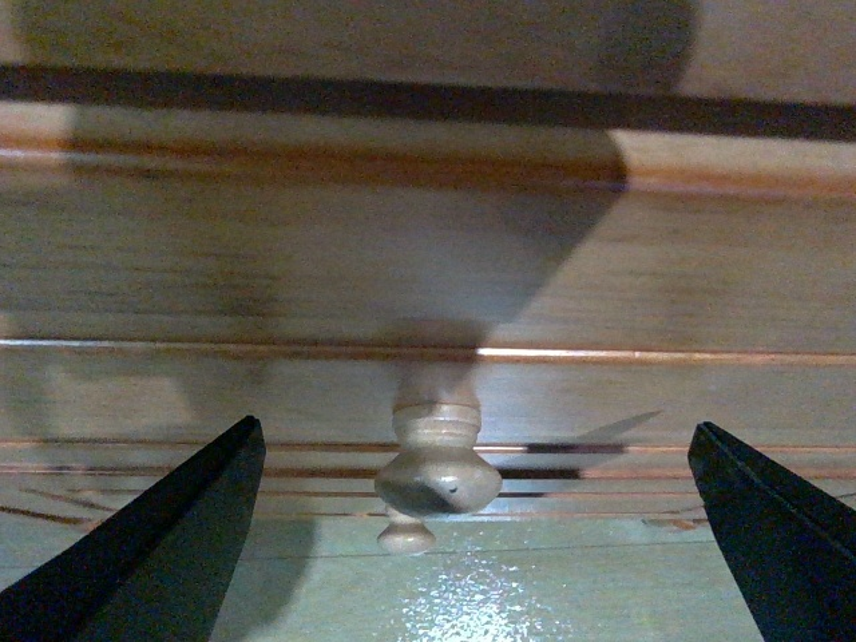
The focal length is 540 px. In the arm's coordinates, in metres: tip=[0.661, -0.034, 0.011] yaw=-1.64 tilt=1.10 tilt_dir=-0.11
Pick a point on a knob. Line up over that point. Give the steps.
Knob: pixel (439, 464)
Going straight down, the gripper lands at: (474, 441)
Gap right in the picture ≈ -0.008 m
Gap up in the picture ≈ -0.007 m
Picture right, in the arm's axes = (cos(yaw), sin(yaw)) = (cos(-1.64), sin(-1.64)) = (-0.069, -0.998)
Picture up, in the arm's axes = (-sin(yaw), cos(yaw)) = (0.998, -0.069)
Move = gap right × picture right + gap up × picture up = -0.008 × (-0.069, -0.998) + (-0.007) × (0.998, -0.069) = (-0.006, 0.008) m
New position = tip + move = (0.661, -0.034) + (-0.006, 0.008) = (0.655, -0.026) m
Length of the move = √((-0.006)² + 0.008²) = 0.010 m
Lined up to begin with (within 0.02 m)? 0.010 < 0.02, so yes
